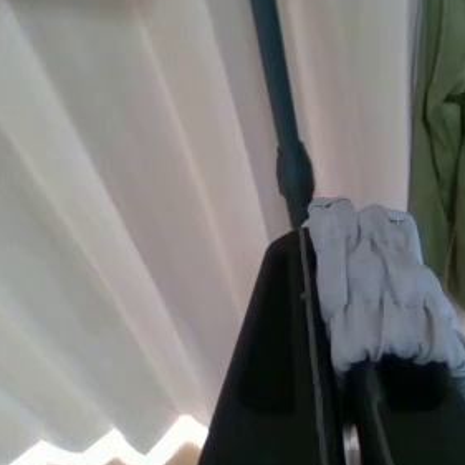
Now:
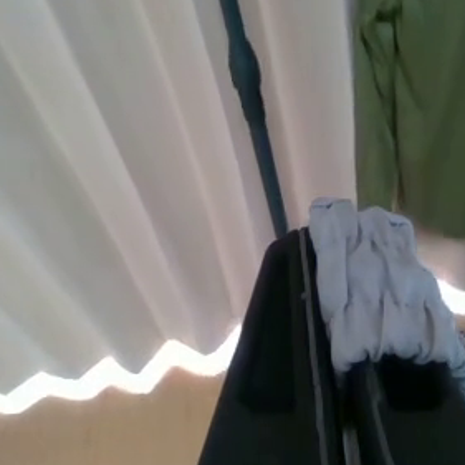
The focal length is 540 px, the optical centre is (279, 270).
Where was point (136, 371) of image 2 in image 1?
[146, 448]
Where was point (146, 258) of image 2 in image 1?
[158, 338]
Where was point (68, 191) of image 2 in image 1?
[72, 273]
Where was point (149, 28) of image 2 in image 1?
[168, 106]
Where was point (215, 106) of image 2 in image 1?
[242, 184]
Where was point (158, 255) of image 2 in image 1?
[171, 335]
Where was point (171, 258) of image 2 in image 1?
[186, 337]
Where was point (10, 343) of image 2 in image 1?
[7, 420]
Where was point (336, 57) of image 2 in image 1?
[384, 131]
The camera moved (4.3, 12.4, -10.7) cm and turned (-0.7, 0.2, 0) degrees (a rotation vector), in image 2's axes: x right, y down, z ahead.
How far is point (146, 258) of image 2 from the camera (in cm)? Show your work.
In image 1: (158, 338)
Lens distortion: small
With the camera's turn undone = (158, 338) rotated by (0.7, -0.2, 0) degrees = (156, 331)
Disparity in y = 331 − 258 = 73 px
Pixels from centre = 331 − 270 = 61 px
Depth = (focal length × move down − pixels from centre × move ahead) / disparity = (540 × 12.4 − 61 × (-10.7)) / 73 = (6696 − (-652.7)) / 73 = 7348.7 / 73 = 100.7 cm
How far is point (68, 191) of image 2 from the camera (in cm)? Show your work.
In image 1: (72, 273)
Lens distortion: small
With the camera's turn undone = (72, 273) rotated by (0.7, -0.2, 0) degrees = (70, 266)
Disparity in y = 266 − 191 = 75 px
Pixels from centre = 266 − 270 = -4 px
Depth = (focal length × move down − pixels from centre × move ahead) / disparity = (540 × 12.4 − (-4) × (-10.7)) / 75 = (6696 − 42.8) / 75 = 6653.2 / 75 = 88.7 cm
